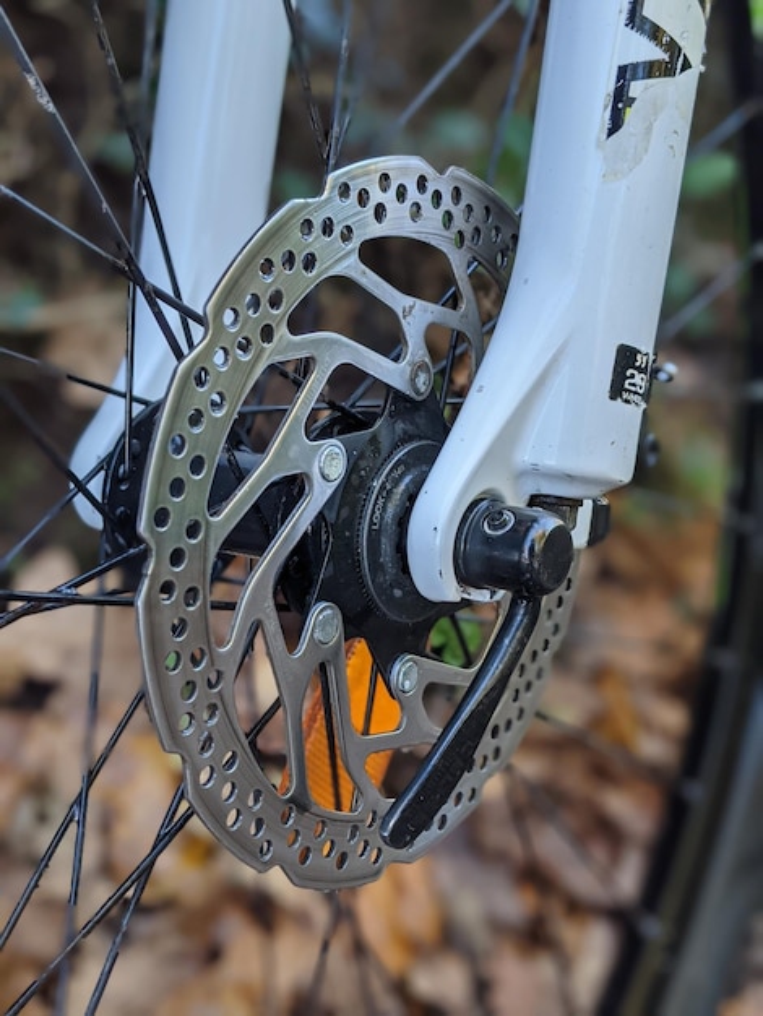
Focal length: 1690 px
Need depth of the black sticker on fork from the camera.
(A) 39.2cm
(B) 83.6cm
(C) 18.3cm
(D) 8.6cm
A
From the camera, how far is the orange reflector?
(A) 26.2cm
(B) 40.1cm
B
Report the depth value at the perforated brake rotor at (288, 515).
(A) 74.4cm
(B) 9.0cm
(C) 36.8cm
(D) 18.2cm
C
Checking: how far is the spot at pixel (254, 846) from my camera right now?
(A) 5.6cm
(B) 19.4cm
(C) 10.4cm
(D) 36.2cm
D
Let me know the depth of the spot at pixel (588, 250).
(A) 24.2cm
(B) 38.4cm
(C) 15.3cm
B
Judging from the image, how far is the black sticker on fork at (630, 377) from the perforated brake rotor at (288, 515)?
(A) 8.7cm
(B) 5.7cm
A
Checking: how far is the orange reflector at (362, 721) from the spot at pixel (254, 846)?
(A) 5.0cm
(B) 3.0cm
A
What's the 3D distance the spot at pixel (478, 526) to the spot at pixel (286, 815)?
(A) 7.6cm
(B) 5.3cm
A
